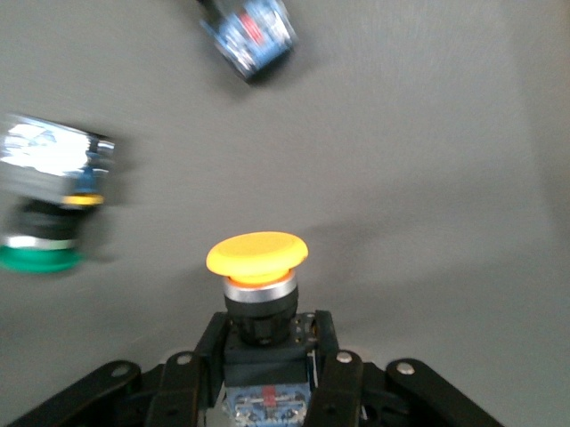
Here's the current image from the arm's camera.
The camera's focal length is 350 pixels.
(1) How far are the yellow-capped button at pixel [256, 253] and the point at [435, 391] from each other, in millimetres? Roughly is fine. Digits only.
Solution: 73
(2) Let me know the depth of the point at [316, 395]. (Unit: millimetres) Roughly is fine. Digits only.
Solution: 91
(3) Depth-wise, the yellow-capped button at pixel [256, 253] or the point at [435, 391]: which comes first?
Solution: point at [435, 391]
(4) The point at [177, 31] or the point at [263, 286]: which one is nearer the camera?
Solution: point at [263, 286]
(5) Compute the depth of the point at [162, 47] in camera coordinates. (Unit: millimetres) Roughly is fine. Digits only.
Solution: 186
